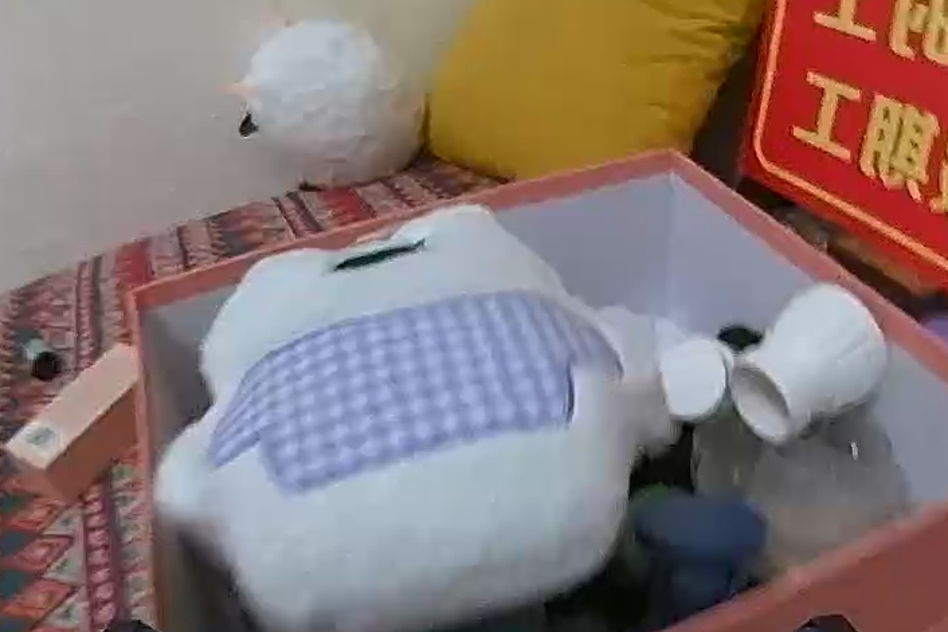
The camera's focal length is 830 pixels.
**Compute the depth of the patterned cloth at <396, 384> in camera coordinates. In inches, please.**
I'd say 9.2 inches.

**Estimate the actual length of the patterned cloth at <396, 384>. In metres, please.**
I'd say 0.125 metres.

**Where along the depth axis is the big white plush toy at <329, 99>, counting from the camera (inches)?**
Around 31.8 inches.

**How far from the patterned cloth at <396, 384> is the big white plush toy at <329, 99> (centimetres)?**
~66.2 centimetres

